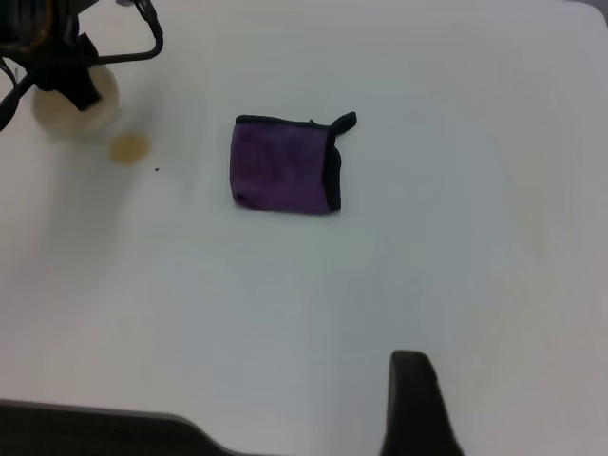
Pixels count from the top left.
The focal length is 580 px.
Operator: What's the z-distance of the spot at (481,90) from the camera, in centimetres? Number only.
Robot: 66
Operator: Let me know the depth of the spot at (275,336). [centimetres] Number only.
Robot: 50
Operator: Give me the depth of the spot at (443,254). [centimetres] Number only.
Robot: 55
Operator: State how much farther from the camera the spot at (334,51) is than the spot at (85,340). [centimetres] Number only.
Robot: 19
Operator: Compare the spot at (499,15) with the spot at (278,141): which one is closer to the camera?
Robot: spot at (278,141)
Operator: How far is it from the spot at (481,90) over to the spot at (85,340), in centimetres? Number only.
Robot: 49
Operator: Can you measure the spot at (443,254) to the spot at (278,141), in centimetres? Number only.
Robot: 20
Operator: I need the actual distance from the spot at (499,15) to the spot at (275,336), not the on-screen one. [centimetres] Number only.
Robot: 50
